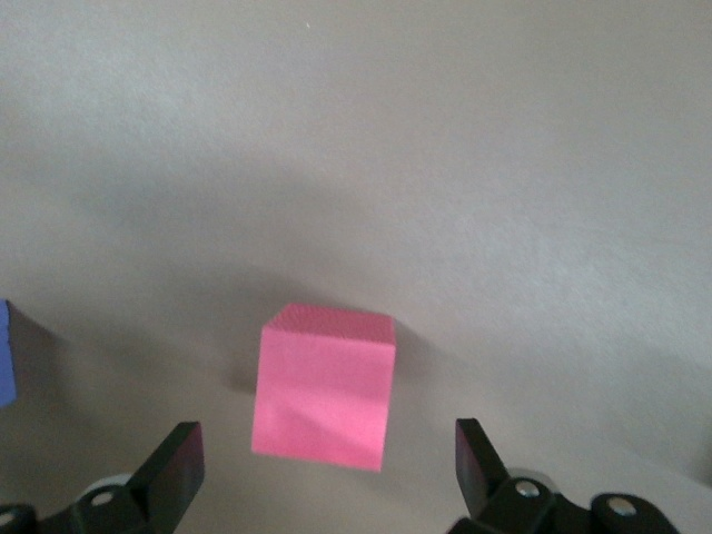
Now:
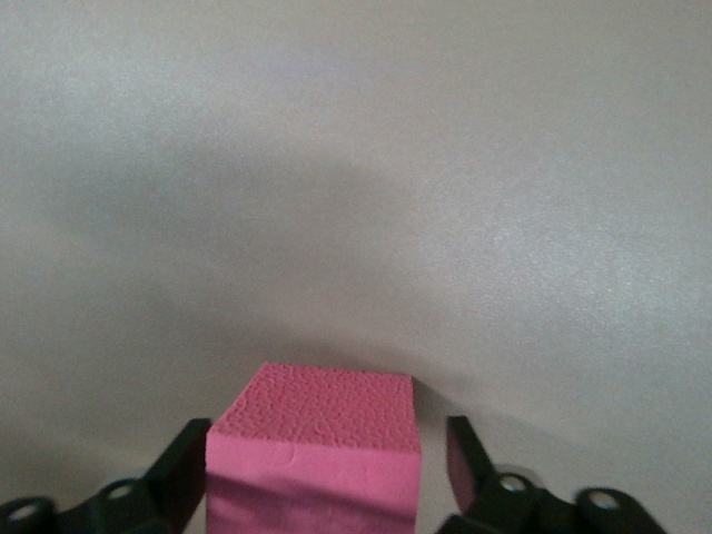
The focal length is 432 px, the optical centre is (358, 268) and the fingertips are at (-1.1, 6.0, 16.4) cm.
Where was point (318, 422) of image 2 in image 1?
[331, 329]
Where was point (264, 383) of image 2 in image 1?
[292, 311]
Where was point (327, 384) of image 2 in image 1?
[335, 315]
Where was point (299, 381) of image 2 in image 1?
[316, 312]
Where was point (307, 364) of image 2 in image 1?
[319, 304]
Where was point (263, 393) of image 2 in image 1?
[293, 316]
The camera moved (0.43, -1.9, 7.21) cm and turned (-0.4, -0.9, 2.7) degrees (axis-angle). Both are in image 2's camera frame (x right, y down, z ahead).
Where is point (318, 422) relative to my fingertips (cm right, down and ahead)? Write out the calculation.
Match in image 1: (331, 329)
Lens distortion: small
Corrected for the turn = (331, 329) rotated by (0.4, 0.9, -2.7) degrees = (341, 327)
Disparity in y = 327 - 422 = -95 px
Pixels from centre = 327 - 268 = 59 px
Depth = (focal length × move down - pixels from centre × move ahead) / disparity = (432 × (-1.9) - 59 × 7.21) / (-95) = (-820.8 - 425.39) / (-95) = -1246.19 / (-95) = 13.1 cm
Right of the camera = (x - centre x) × depth / focal length = (318 - 358) × 13.1 / 432 = -1.2 cm
Down from the camera = (y - centre y) × depth / focal length = (422 - 268) × 13.1 / 432 = 4.7 cm
From the fingertips = (right, down, depth) - fingertips = (-1.2, 4.7, 13.1) - (-1.1, 6.0, 16.4) = (-0.1, -1.3, -3.3) cm
If I closed now, would that point be between the fingertips? maybe
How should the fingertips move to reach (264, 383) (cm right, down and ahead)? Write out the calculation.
Match in image 1: (292, 311)
Lens distortion: small
Corrected for the turn = (292, 311) rotated by (0.4, 0.9, -2.7) degrees = (301, 311)
Disparity in y = 311 - 383 = -72 px
Pixels from centre = 311 - 268 = 43 px
Depth = (focal length × move down - pixels from centre × move ahead) / disparity = (432 × (-1.9) - 43 × 7.21) / (-72) = (-820.8 - 310.03) / (-72) = -1130.83 / (-72) = 15.7 cm
Right of the camera = (x - centre x) × depth / focal length = (264 - 358) × 15.7 / 432 = -3.4 cm
Down from the camera = (y - centre y) × depth / focal length = (383 - 268) × 15.7 / 432 = 4.2 cm
From the fingertips = (right, down, depth) - fingertips = (-3.4, 4.2, 15.7) - (-1.1, 6.0, 16.4) = (-2.3, -1.8, -0.7) cm
If I closed now, would that point be between the fingertips? no
